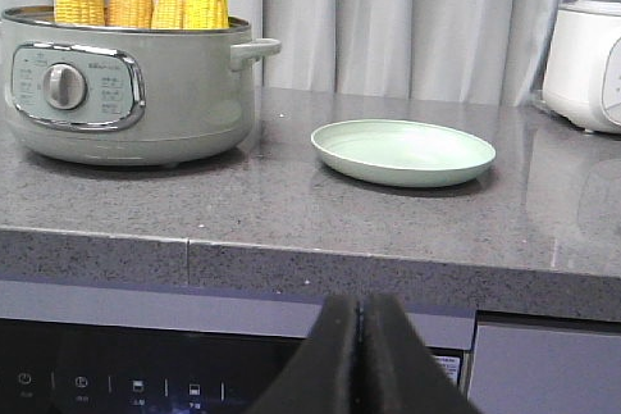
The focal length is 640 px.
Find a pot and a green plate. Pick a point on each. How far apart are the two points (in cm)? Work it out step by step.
Pot: at (126, 96), depth ≈ 56.4 cm
Green plate: at (387, 151), depth ≈ 73.1 cm
Offset across the image ≈ 24.0 cm
Depth offset = 73.1 - 56.4 = 16.7 cm
Distance = sqrt(offset across the image^2 + depth offset^2) = sqrt(24.0^2 + 16.7^2) = 29.2 cm
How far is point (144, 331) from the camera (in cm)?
52.5
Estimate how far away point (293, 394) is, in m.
0.082
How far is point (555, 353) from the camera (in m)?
0.521
